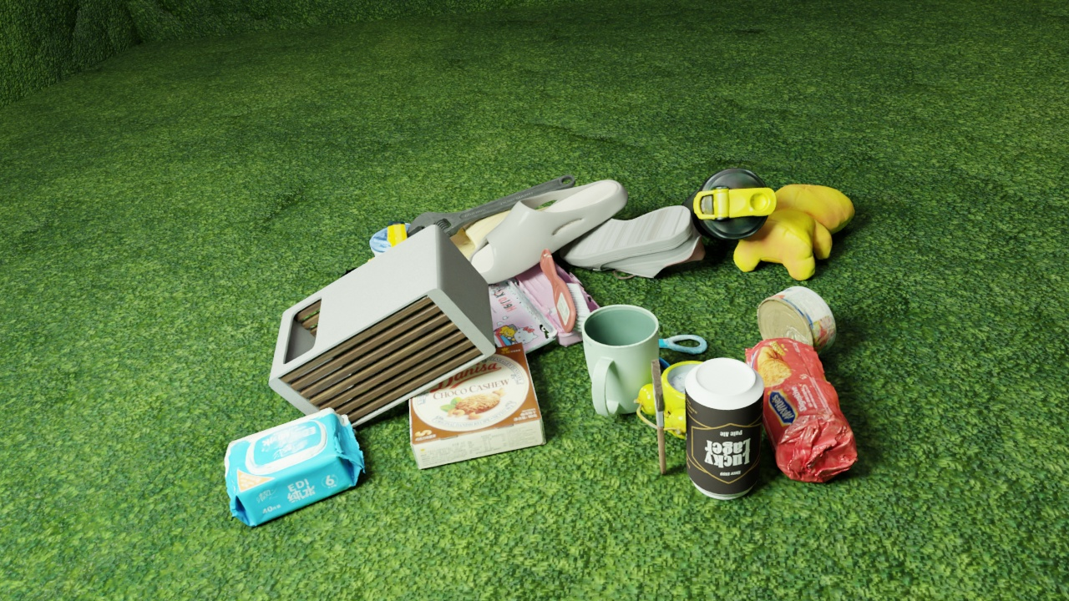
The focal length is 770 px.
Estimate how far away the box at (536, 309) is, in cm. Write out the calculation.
Edge pixels: (491, 306), (599, 306)
Real span across the line of sight ~ 14.9 cm
Apparent span = 599 - 491 = 108 px
Depth = focal length * real span / apparent span = 770 * 14.9 / 108 = 106.2 cm
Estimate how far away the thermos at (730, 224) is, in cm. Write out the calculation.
Edge pixels: (693, 217), (767, 217)
Real span across the line of sight ~ 10.5 cm
Apparent span = 767 - 693 = 74 px
Depth = focal length * real span / apparent span = 770 * 10.5 / 74 = 109.3 cm
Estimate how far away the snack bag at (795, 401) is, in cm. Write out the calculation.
Edge pixels: (776, 337), (826, 481)
Real span across the line of sight ~ 15.6 cm
Apparent span = sqrt((826 - 776)**2 + (481 - 337)**2) = 152 px
Depth = focal length * real span / apparent span = 770 * 15.6 / 152 = 79.0 cm
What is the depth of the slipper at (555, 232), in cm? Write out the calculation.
Edge pixels: (474, 268), (615, 180)
Real span across the line of sight ~ 24.1 cm
Apparent span = sqrt((615 - 474)**2 + (268 - 180)**2) = 166 px
Depth = focal length * real span / apparent span = 770 * 24.1 / 166 = 111.8 cm
